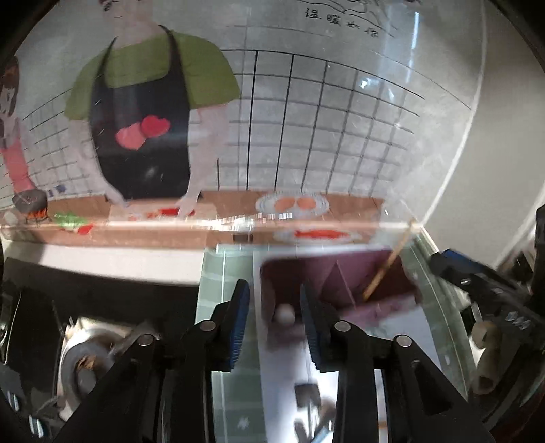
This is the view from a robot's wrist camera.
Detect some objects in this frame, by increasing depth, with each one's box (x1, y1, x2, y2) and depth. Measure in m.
white round object: [274, 303, 295, 326]; 0.188 m
purple plastic organizer box: [260, 249, 421, 345]; 0.239 m
wooden chopstick: [362, 218, 416, 302]; 0.257 m
white round object: [255, 191, 329, 219]; 0.324 m
white round object: [273, 229, 362, 245]; 0.361 m

